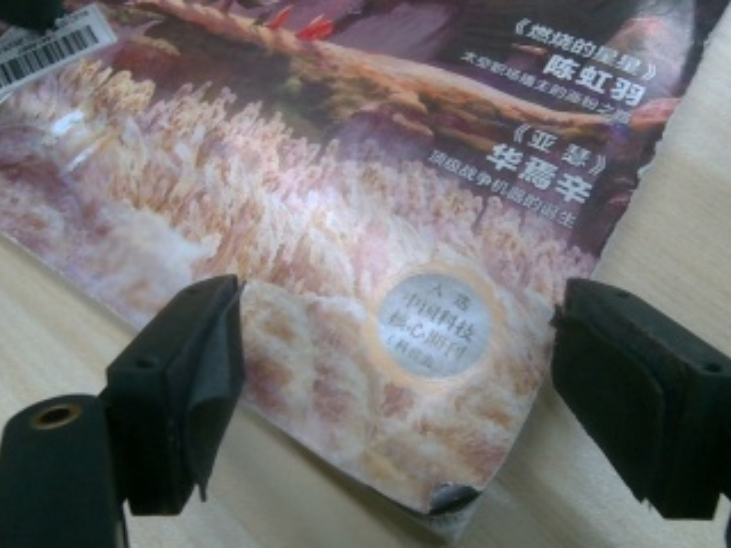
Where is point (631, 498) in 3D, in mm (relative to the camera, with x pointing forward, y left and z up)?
(97, -52, -44)

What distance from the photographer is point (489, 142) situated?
0.11 metres

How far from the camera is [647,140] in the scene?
123 mm

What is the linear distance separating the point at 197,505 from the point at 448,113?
0.10 m

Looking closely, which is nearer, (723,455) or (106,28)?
(723,455)

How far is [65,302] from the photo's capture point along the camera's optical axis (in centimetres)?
11.8

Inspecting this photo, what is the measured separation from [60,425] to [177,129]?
0.08m

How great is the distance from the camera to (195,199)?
10.5 centimetres

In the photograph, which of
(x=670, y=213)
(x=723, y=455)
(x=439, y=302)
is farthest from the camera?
(x=670, y=213)

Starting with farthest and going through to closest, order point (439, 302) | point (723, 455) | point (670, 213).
point (670, 213) → point (439, 302) → point (723, 455)

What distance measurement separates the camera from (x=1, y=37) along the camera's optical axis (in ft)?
0.49

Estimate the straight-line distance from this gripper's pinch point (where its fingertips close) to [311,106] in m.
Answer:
0.05

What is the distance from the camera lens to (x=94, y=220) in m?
0.11

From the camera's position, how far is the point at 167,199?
0.11 meters

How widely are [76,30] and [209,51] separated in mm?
50

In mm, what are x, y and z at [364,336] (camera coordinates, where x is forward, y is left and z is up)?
(91, 0, -12)

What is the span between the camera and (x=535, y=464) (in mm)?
100

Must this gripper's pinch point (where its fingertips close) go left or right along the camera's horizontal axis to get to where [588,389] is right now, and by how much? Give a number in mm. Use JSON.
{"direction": "right", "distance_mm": 29}

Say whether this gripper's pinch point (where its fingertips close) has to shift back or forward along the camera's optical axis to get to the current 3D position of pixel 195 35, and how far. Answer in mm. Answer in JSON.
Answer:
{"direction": "forward", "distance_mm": 21}

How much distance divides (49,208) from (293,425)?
0.09m

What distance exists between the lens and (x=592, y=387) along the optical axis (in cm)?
7.8

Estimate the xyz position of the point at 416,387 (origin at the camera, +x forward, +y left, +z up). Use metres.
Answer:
(0.088, -0.009, -0.020)

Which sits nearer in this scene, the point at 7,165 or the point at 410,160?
the point at 410,160

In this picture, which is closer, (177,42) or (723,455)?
(723,455)

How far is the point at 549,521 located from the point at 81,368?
10.5 centimetres

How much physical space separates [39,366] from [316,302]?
2.75 inches

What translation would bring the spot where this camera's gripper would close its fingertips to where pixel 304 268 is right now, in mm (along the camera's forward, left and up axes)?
(-16, 18, 8)
